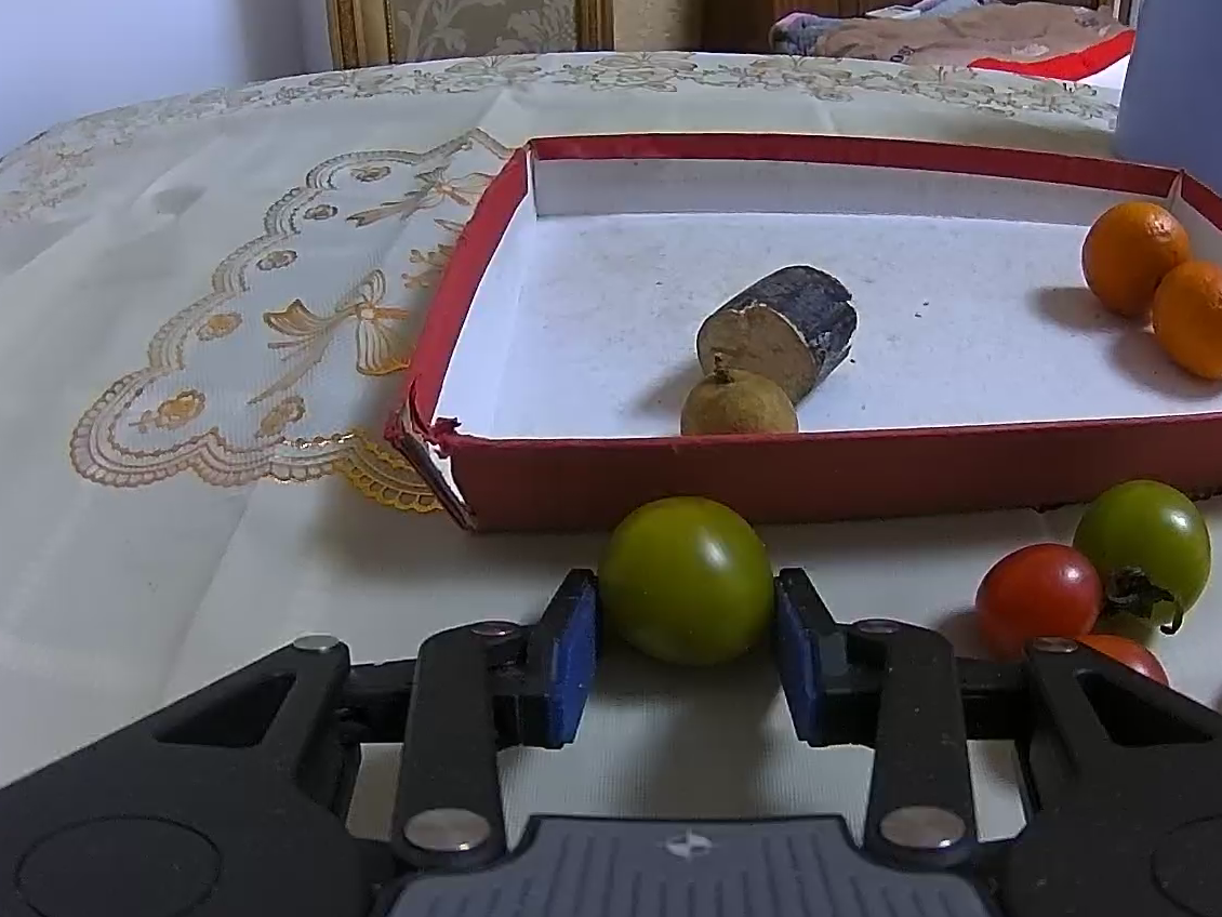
Input: open gripper how much for the green tomato, in inches?
Output: Roughly 1.3in
Input: How far from the green tomato seen at (690, 595) is the embroidered cloth seen at (155, 284), in inches?
Output: Roughly 11.5in
Input: As seen in the photo, which lies farther from the camera: the red tray or the green tomato?
Output: The red tray
Input: Which one is farther, camera-wise: the embroidered cloth or the small brown longan?
Output: The embroidered cloth
